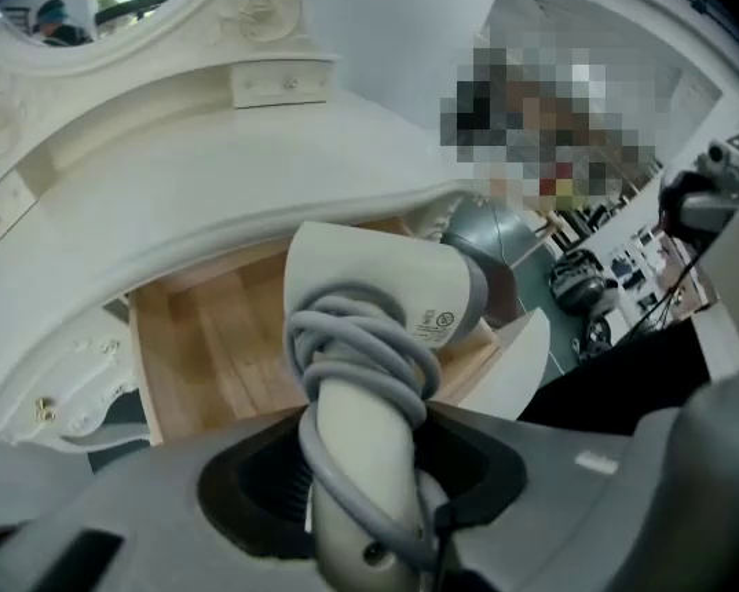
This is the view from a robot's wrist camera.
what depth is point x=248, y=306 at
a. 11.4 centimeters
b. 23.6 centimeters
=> b
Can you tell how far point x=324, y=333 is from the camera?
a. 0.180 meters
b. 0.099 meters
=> b
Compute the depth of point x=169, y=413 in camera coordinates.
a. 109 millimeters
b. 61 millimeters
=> a
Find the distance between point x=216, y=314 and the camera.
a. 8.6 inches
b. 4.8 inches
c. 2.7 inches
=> a
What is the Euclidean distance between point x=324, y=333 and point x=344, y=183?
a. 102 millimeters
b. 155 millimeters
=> b
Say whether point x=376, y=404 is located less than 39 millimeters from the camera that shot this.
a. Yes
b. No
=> b
